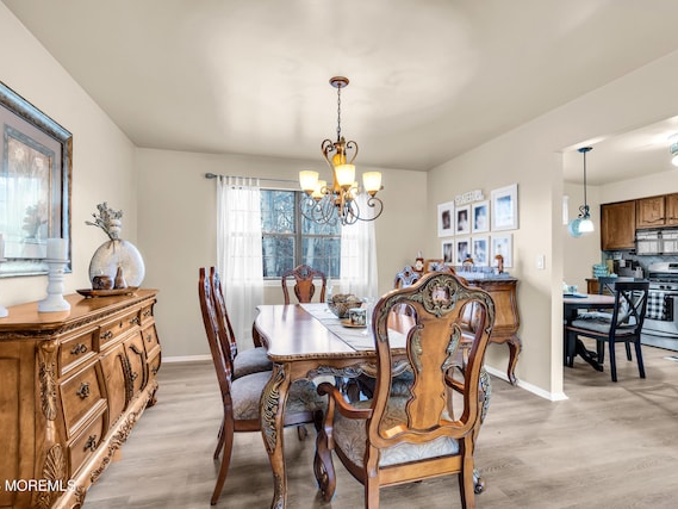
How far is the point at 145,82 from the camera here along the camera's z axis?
266cm

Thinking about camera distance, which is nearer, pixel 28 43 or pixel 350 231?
pixel 28 43

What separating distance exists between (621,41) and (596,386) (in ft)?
9.65

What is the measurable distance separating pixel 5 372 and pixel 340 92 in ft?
8.27

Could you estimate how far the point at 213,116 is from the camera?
129 inches

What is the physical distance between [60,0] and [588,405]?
14.6ft

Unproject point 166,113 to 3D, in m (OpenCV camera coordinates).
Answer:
(-1.53, -1.25, 3.22)

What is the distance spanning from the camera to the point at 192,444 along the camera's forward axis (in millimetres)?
2387

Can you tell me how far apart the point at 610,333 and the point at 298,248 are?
3.50m

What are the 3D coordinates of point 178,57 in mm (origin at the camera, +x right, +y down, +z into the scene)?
(-1027, -1255, 2320)

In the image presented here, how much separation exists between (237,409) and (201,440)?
0.84 metres

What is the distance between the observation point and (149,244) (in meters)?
4.22

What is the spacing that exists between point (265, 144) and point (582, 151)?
371cm

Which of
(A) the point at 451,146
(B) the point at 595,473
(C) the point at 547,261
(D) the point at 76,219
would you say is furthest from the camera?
(A) the point at 451,146

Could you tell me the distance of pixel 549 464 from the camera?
7.04ft

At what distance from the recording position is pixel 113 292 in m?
2.34

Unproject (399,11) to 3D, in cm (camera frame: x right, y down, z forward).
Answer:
(31, -124, 186)

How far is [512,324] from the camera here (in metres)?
3.50

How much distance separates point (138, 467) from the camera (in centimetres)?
211

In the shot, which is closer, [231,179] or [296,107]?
[296,107]

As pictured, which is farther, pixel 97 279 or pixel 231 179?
pixel 231 179

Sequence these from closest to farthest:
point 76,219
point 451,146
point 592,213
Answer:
point 76,219 → point 451,146 → point 592,213

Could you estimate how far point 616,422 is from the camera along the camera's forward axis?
2.70 m
